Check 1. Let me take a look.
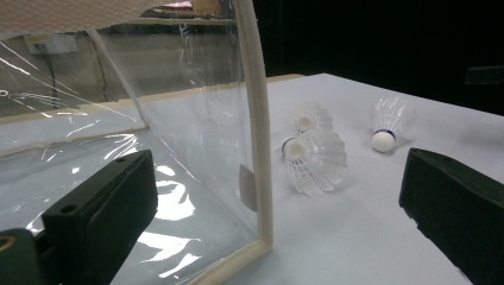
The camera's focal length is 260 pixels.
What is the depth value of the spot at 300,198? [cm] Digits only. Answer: 23.3
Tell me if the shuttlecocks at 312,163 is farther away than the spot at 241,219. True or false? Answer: True
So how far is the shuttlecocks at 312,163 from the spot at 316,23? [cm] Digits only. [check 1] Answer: 97.5
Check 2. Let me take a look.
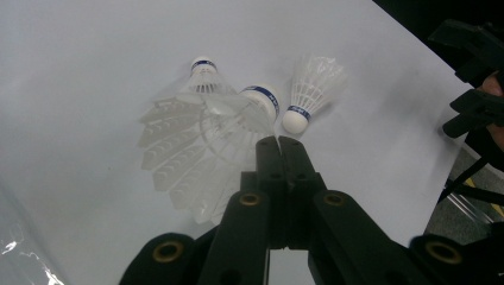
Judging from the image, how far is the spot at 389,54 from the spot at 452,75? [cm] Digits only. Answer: 12.8
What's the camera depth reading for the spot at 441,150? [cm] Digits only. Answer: 33.9
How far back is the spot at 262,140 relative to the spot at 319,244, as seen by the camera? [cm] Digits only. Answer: 5.8
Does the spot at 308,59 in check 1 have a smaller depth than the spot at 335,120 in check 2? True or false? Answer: False
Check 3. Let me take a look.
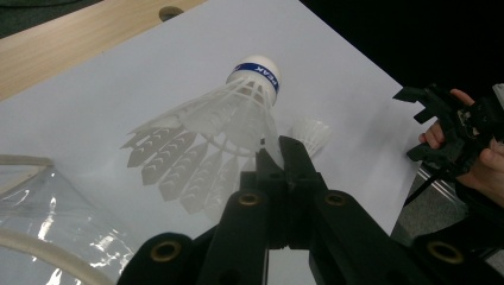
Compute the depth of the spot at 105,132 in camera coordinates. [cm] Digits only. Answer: 32.3
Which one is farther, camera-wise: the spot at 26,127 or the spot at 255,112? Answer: spot at 26,127
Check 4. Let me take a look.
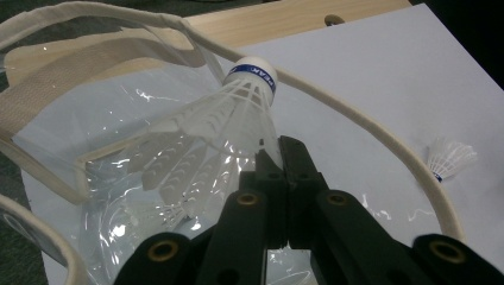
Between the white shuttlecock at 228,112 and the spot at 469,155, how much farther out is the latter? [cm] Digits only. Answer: 24.4
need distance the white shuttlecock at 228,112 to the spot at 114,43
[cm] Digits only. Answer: 15.7
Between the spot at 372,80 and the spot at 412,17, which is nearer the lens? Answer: spot at 372,80
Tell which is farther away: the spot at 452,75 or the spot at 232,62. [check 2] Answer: spot at 452,75
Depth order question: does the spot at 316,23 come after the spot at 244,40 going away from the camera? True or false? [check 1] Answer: True
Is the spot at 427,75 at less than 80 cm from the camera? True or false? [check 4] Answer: True
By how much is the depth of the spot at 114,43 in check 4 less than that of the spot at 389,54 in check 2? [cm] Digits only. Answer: 18.0
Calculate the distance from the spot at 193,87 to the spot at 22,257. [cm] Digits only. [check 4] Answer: 92.3
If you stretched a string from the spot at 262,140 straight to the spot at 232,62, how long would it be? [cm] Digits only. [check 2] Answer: 18.9
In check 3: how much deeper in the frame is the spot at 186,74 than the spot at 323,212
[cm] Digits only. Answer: 33.0
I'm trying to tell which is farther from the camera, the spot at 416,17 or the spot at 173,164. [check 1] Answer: spot at 416,17
